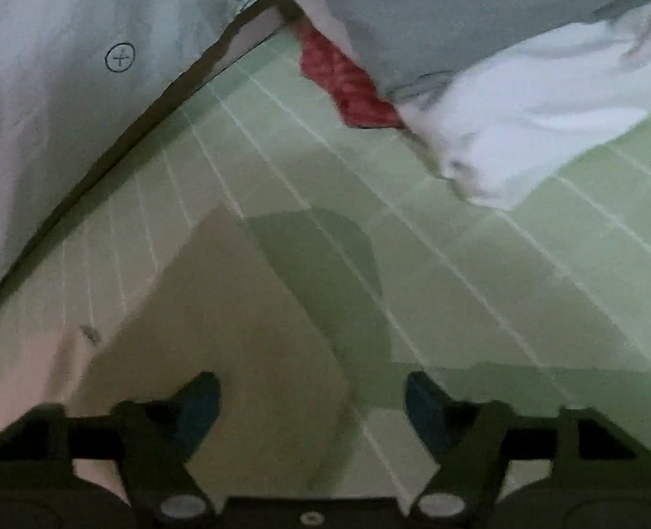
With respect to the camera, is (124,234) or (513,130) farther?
(124,234)

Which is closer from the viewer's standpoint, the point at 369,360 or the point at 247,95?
the point at 369,360

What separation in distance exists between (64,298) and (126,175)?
14.6 cm

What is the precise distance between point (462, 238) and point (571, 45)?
0.119 metres

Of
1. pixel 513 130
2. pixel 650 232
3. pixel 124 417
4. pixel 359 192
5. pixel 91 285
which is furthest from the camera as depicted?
pixel 91 285

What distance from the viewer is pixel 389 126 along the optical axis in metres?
0.270

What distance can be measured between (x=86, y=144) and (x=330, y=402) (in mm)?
342

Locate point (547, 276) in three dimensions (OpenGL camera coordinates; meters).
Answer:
(0.099, -0.005, -0.177)

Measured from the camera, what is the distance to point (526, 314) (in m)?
0.174

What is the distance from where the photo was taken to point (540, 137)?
19.1 cm

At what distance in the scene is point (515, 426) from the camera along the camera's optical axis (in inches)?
3.14

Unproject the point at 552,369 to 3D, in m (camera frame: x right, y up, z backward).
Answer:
(0.091, -0.042, -0.156)

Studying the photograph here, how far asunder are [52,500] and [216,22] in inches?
16.68

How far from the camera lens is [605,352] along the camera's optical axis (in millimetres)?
148

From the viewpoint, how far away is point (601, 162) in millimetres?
191

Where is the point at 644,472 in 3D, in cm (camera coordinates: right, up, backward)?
(5.5, -3.5, -5.4)

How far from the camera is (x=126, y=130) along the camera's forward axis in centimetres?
42.4

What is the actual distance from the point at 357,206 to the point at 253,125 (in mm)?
155

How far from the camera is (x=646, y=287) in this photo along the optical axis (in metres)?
0.152

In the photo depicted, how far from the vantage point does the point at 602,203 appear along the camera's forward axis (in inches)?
7.10

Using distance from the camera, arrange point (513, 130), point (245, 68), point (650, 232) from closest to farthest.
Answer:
point (650, 232)
point (513, 130)
point (245, 68)

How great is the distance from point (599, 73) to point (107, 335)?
0.355 metres

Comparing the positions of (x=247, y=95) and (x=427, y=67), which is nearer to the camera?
(x=427, y=67)
